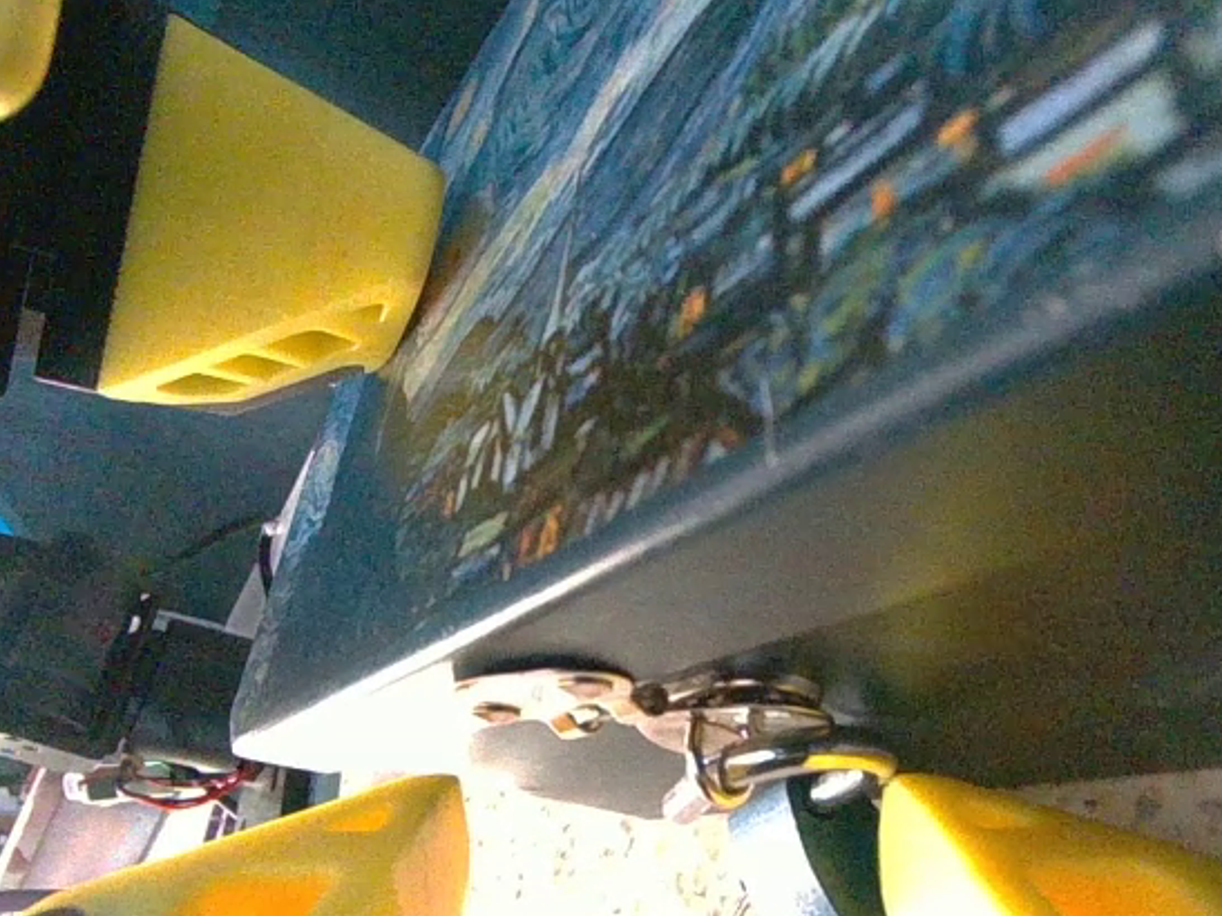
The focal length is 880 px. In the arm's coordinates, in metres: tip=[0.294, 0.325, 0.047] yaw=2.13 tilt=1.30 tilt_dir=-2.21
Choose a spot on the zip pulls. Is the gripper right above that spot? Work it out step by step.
Zip pulls: pixel (778, 765)
Going straight down, the gripper lands at: (805, 847)
Offset right in the image ≈ 0.016 m (measured in the arm's xy plane; from this camera angle, the point appears left of the landing spot)
Offset up in the image ≈ 0.002 m
Image right, in the arm's axes = (cos(yaw), sin(yaw)) = (cos(2.13), sin(2.13)) = (-0.531, 0.848)
Image up, in the arm's axes = (-sin(yaw), cos(yaw)) = (-0.848, -0.531)
Move = offset right × image right + offset up × image up = 0.016 × (-0.531, 0.848) + 0.002 × (-0.848, -0.531) = (-0.010, 0.013) m
Goal = tip + move = (0.294, 0.325) + (-0.010, 0.013) = (0.284, 0.338) m
Length of the move = √((-0.010)² + 0.013²) = 0.016 m
Lined up (within 0.02 m)? 0.016 < 0.02, so yes
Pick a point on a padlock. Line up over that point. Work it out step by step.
Padlock: pixel (803, 874)
Going straight down, the gripper lands at: (805, 847)
Offset right in the image ≈ -0.002 m
Offset up in the image ≈ -0.003 m
Image right, in the arm's axes = (cos(yaw), sin(yaw)) = (cos(2.13), sin(2.13)) = (-0.531, 0.848)
Image up, in the arm's axes = (-sin(yaw), cos(yaw)) = (-0.848, -0.531)
Move = offset right × image right + offset up × image up = -0.002 × (-0.531, 0.848) + (-0.003) × (-0.848, -0.531) = (0.004, 0.000) m
Goal = tip + move = (0.294, 0.325) + (0.004, 0.000) = (0.298, 0.325) m
Length of the move = √(0.004² + 0.000²) = 0.004 m
Lined up already (within 0.02 m)? 0.004 < 0.02, so yes
